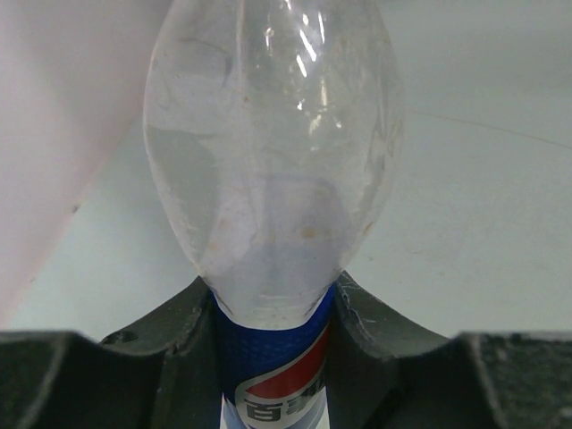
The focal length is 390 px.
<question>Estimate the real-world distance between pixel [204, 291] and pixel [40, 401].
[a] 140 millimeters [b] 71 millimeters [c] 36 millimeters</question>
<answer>b</answer>
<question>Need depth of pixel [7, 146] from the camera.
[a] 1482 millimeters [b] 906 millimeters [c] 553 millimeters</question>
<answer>c</answer>
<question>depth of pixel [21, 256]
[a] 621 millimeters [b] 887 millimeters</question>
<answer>a</answer>
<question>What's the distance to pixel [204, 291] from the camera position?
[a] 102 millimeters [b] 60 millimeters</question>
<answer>a</answer>
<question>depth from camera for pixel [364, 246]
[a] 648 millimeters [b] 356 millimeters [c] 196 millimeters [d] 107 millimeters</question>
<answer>b</answer>
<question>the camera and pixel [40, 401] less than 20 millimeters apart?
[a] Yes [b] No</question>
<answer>b</answer>
